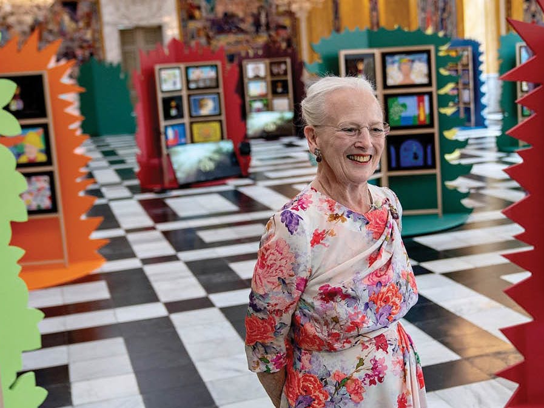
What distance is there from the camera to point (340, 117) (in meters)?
2.30

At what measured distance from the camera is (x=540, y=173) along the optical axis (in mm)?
3782

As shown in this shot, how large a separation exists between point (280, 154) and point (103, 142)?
23.8 ft

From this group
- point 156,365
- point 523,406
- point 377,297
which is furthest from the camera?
point 156,365

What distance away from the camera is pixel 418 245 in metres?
7.89

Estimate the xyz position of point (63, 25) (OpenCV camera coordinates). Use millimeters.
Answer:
(-7276, -6239, 28850)

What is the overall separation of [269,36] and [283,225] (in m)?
28.2

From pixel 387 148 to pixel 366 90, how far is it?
6.48 meters

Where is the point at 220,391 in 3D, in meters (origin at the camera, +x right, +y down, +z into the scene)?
(-0.29, 1.06, 4.63)

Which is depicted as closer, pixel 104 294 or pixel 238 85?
pixel 104 294

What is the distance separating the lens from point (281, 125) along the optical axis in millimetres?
19562

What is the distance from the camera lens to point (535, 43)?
3616 millimetres

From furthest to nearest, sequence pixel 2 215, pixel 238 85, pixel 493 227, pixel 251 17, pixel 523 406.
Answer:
pixel 251 17 > pixel 238 85 > pixel 493 227 > pixel 523 406 > pixel 2 215

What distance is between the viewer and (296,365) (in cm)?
237

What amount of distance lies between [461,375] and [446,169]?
4.59m

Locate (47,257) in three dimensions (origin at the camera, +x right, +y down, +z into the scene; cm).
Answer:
(-217, 51, 795)

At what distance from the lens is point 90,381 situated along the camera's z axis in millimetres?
4976

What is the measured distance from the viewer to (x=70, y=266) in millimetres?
7977

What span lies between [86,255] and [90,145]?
13.5 meters

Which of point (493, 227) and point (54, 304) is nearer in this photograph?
point (54, 304)

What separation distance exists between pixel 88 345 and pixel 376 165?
3.80 meters

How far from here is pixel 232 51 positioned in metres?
29.3

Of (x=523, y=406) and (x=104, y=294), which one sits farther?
(x=104, y=294)
